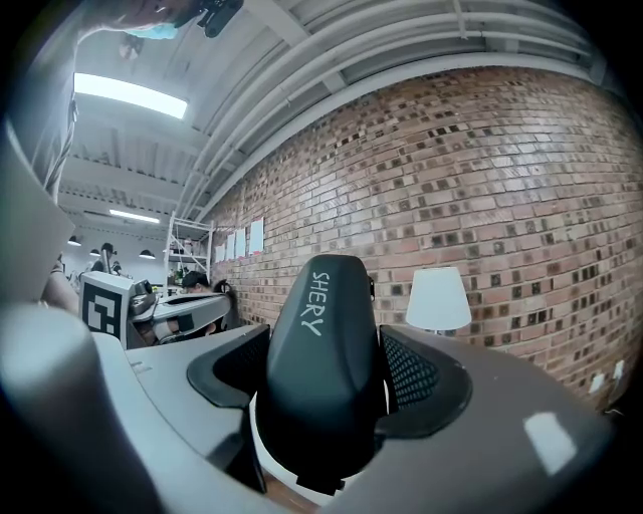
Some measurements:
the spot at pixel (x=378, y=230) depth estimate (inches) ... 26.3
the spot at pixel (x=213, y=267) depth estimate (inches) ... 72.4
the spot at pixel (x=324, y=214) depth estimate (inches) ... 33.6
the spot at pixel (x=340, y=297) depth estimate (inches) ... 3.5
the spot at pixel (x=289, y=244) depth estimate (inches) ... 38.8
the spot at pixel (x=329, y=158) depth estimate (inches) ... 34.9
